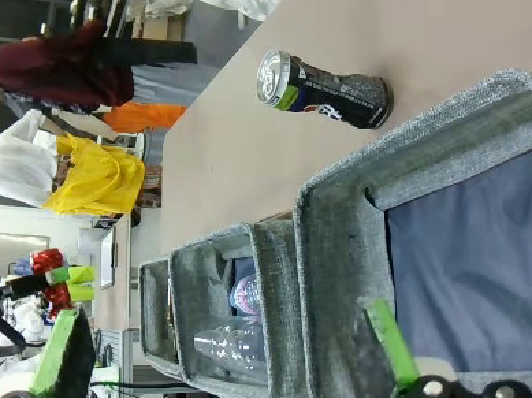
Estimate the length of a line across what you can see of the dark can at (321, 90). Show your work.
Actual size: about 14.1 cm
Endpoints: (257, 73), (390, 110)
Apparent size = sqrt((390 - 257)^2 + (110 - 73)^2) = 138 px
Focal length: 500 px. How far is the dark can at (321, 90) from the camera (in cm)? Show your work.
Distance = focal length * actual size / apparent size = 500 * 14.1 / 138 = 51.1 cm
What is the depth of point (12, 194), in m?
2.614
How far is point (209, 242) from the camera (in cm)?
72.3
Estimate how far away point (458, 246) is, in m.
0.379
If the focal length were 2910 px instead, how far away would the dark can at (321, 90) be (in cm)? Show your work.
Distance = focal length * actual size / apparent size = 2910 * 14.1 / 138 = 297.3 cm
